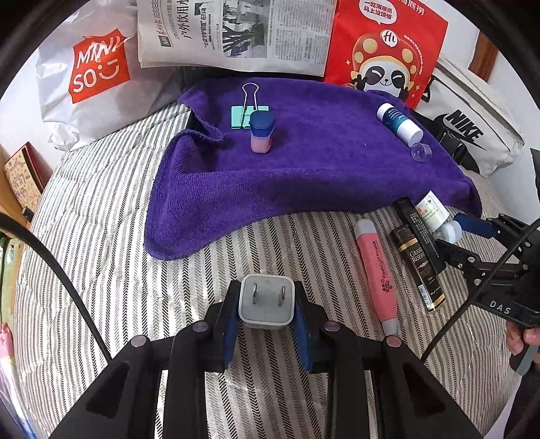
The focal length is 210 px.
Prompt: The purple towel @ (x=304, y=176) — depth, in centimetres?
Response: 13.1 centimetres.

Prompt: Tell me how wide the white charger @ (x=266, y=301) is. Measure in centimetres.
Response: 2.7 centimetres.

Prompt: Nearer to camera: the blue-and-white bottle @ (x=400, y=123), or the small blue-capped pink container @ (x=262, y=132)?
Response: The small blue-capped pink container.

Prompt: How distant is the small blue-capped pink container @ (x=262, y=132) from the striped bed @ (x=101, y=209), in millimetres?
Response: 164 millimetres.

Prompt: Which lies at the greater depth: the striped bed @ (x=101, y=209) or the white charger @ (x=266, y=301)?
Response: The striped bed.

